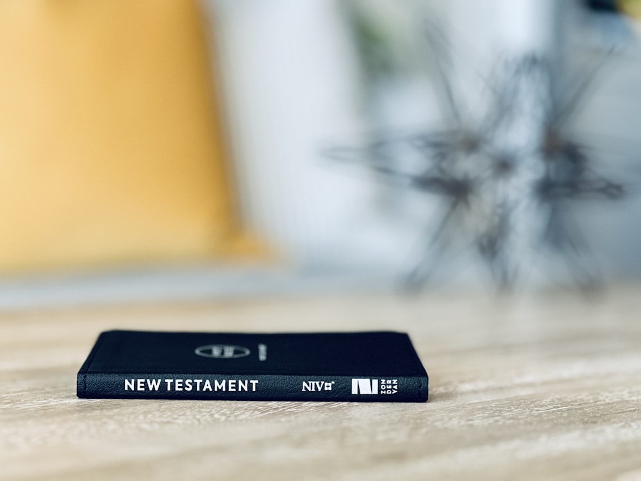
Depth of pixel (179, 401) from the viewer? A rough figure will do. Depth: 44 centimetres.
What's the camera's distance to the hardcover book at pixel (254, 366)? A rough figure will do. Around 44 centimetres.
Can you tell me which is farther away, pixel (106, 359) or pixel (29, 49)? I think pixel (29, 49).
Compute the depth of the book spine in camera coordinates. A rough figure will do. Roughly 43 centimetres from the viewpoint.
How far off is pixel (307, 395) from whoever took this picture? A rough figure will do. Looks like 43 centimetres.
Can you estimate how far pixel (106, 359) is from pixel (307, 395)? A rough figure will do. About 9 centimetres.
